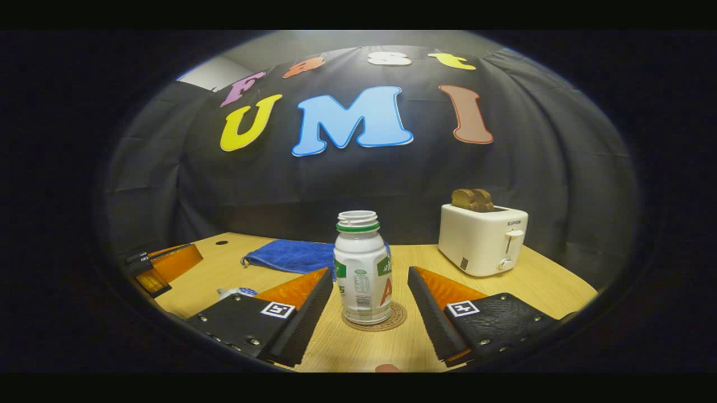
Along the viewing direction, how far away is the toaster @ (483, 239) (cm)? No need to be exact. Spell it out. -> twenty-two centimetres
Quick one: depth of the coaster @ (395, 319) (cm)? No need to be exact. Spell it out. -> eighteen centimetres
Is the spot at pixel (448, 312) at a shallower depth than the bottle @ (362, 268)? True or false? -> true
I'd like the distance from the camera to the spot at pixel (426, 259). (Unit: cm) No need to be exact. Spell it out. -> thirty-seven centimetres
How far away from the viewer does the spot at pixel (419, 293) sit (cm)? No need to be exact. Spell it out. -> ten centimetres
Please tell me whether the spot at pixel (236, 235) or the spot at pixel (462, 129) is farther from the camera. -> the spot at pixel (236, 235)
Which one's further back, the spot at pixel (471, 155) or the spot at pixel (395, 301)? -> the spot at pixel (471, 155)
